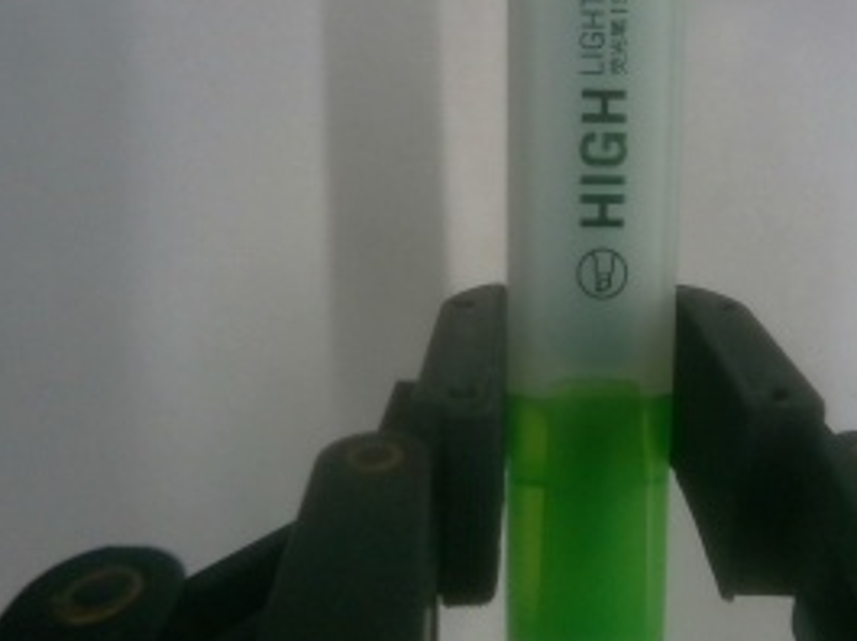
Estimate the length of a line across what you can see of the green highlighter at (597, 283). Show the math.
Real size ~ 1.9 cm
Endpoints: (509, 283), (674, 283)
Size in the image = 674 - 509 = 165 px
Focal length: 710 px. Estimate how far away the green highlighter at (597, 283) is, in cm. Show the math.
Depth = focal length * real size / size in the image = 710 * 1.9 / 165 = 8.2 cm
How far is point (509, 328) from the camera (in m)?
0.08
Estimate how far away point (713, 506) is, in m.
0.07
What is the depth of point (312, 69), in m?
0.15
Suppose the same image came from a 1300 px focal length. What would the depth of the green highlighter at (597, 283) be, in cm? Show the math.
Depth = focal length * real size / size in the image = 1300 * 1.9 / 165 = 15.0 cm
